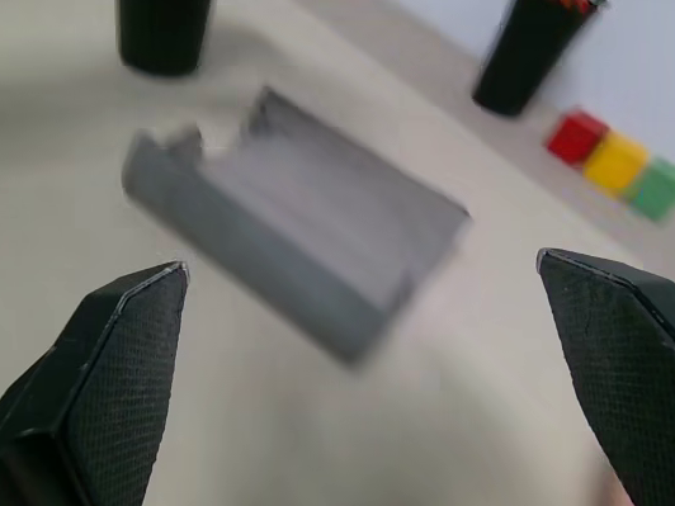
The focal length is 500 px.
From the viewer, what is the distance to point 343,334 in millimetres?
221

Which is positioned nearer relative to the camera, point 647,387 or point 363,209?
point 647,387

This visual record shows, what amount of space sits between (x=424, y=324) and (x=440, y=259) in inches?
2.27

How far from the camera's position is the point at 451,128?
46.0 cm

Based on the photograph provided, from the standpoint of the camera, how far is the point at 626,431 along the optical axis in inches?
3.00

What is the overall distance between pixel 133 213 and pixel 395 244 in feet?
0.480

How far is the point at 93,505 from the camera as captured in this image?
0.061 metres

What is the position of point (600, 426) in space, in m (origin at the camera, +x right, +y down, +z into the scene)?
(0.043, 0.028, 0.083)

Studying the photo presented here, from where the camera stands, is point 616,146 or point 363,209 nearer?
point 363,209

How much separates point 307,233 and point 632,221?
0.320 metres

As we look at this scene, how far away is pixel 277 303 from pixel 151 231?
7.3cm

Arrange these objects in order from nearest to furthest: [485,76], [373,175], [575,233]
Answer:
[373,175] < [575,233] < [485,76]

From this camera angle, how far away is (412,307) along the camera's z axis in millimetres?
263

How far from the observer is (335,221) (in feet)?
0.973

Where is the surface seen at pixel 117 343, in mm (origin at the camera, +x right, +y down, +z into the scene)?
(-30, 12, 68)

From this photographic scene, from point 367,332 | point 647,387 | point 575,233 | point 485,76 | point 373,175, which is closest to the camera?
point 647,387

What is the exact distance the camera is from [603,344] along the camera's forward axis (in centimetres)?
8.2

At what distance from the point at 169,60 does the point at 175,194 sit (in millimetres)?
157

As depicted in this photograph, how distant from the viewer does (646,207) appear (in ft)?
1.524

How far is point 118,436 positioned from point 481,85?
529 millimetres

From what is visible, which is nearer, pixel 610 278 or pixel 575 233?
pixel 610 278

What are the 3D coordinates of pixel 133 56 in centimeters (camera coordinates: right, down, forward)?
(-14.2, -13.8, 34.1)

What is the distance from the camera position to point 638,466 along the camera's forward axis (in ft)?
0.241
